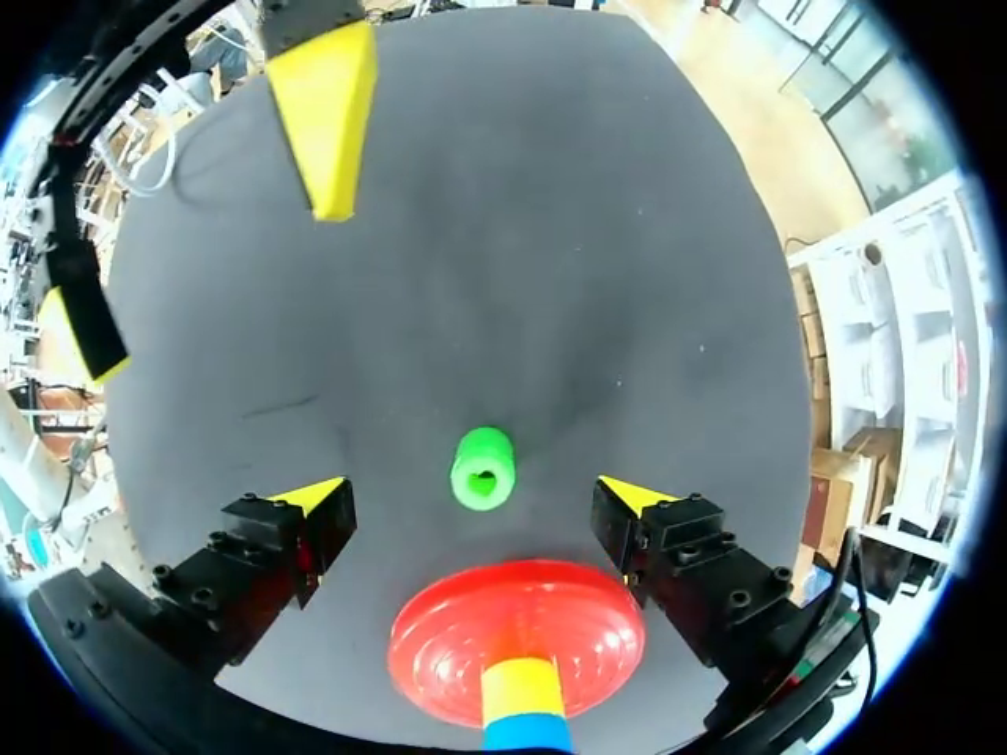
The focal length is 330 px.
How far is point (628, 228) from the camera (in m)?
0.16
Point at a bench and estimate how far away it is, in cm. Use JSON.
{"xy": [630, 236], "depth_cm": 16.4}
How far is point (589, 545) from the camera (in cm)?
16.0
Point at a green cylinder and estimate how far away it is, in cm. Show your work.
Location: (483, 466)
Endpoints: (450, 469), (515, 469)
Size in pixels = 515 − 450 = 65 px
Real size ≈ 2.3 cm
Depth = focal length × real size / size in pixels = 330 × 2.3 / 65 = 11.7 cm
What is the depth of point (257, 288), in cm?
17.3
